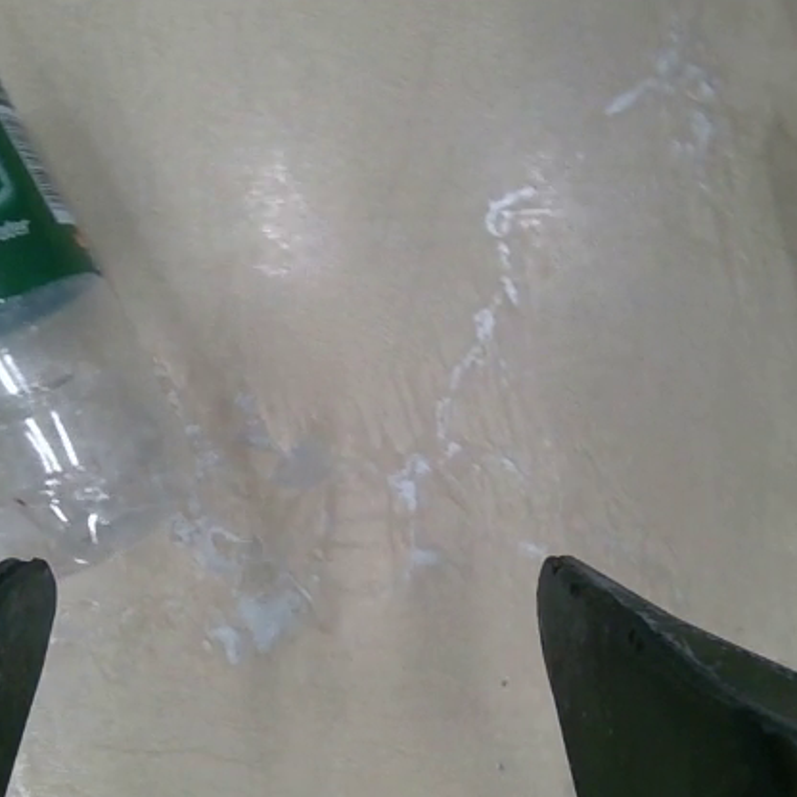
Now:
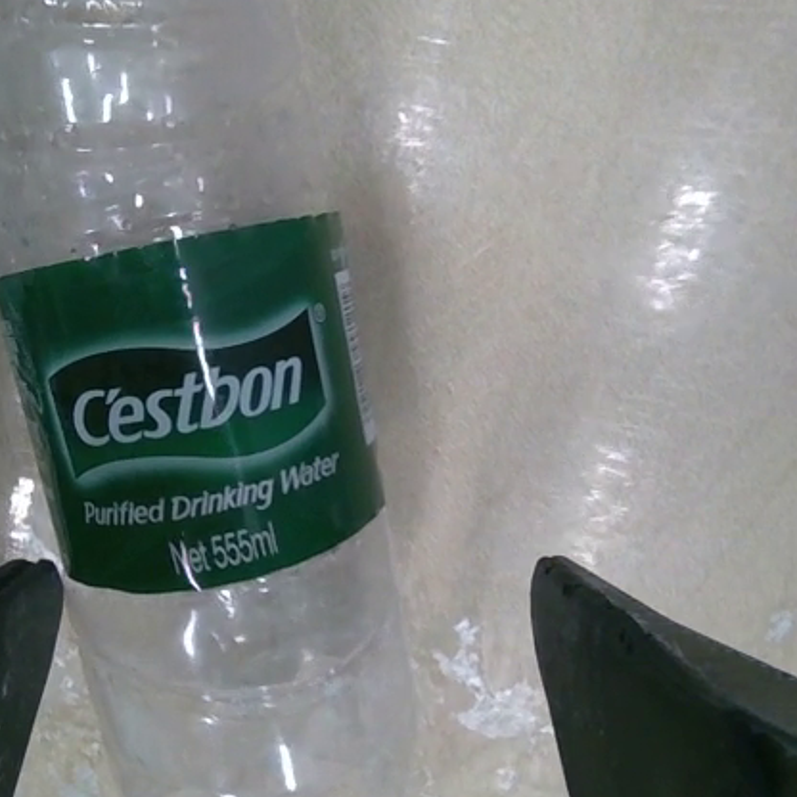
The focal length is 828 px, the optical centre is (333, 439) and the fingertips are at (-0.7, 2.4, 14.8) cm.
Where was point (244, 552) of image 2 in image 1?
out of view
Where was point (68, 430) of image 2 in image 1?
out of view
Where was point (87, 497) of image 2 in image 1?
out of view
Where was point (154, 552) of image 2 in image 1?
out of view
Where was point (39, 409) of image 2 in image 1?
out of view
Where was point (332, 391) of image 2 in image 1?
[9, 179]
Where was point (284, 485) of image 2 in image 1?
out of view
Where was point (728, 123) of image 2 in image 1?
out of view
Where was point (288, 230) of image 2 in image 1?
out of view
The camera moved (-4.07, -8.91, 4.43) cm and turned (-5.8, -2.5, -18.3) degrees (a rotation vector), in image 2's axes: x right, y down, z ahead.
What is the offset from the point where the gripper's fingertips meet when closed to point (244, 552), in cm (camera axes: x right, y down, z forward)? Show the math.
Match in image 1: out of view, so can't triangulate
Depth ≈ 13.1 cm
Right of the camera = (x − centre x) × depth / focal length = (244 − 333) × 13.1 / 828 = -1.4 cm
Down from the camera = (y − centre y) × depth / focal length = (552 − 439) × 13.1 / 828 = 1.8 cm
From the fingertips = (right, down, depth) − fingertips = (-1.4, 1.8, 13.1) − (-0.7, 2.4, 14.8) = (-0.7, -0.6, -1.7) cm
Between the fingers? maybe
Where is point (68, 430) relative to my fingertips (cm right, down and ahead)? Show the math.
Match in image 1: out of view, so can't triangulate
Depth ≈ 12.9 cm
Right of the camera = (x − centre x) × depth / focal length = (68 − 333) × 12.9 / 828 = -4.1 cm
Down from the camera = (y − centre y) × depth / focal length = (430 − 439) × 12.9 / 828 = -0.1 cm
From the fingertips = (right, down, depth) − fingertips = (-4.1, -0.1, 12.9) − (-0.7, 2.4, 14.8) = (-3.4, -2.5, -1.9) cm
Between the fingers? no
